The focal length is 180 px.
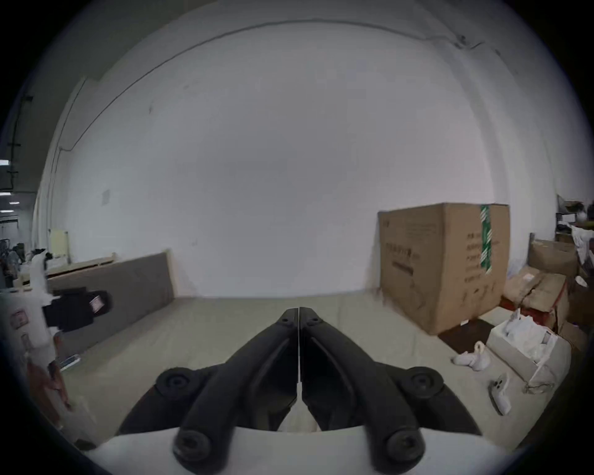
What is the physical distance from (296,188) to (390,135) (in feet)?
2.552

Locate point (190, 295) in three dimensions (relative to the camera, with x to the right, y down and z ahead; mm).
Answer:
(-822, 445, 1157)

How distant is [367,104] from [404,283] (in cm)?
121.5

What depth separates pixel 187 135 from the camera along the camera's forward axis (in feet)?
3.498

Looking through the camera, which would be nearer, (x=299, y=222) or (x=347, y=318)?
(x=347, y=318)

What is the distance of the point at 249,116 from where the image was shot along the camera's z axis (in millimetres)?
1030

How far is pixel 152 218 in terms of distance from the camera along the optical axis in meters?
1.134

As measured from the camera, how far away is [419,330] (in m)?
0.532

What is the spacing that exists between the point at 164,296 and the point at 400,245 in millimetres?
1533

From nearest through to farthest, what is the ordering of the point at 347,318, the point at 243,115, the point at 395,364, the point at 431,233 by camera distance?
the point at 395,364 < the point at 431,233 < the point at 347,318 < the point at 243,115

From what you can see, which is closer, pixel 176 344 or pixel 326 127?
pixel 176 344

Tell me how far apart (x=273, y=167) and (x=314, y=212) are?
15.41 inches

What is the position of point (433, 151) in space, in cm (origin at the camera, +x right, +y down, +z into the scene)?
(103.1, -65.2, 95.0)

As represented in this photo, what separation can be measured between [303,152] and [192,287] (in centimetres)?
124.5

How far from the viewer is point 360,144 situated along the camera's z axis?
100.7 centimetres

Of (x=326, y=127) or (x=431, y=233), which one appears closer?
(x=431, y=233)

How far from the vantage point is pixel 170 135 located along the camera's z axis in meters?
1.074

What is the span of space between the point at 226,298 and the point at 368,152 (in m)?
1.370

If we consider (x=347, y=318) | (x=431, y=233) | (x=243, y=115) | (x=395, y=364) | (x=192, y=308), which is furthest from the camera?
(x=243, y=115)

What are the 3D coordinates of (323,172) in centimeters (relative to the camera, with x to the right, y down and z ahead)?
(16.4, -40.6, 104.1)

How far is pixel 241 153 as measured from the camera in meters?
1.057

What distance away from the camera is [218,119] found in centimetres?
104.3

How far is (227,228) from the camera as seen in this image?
1.101 meters
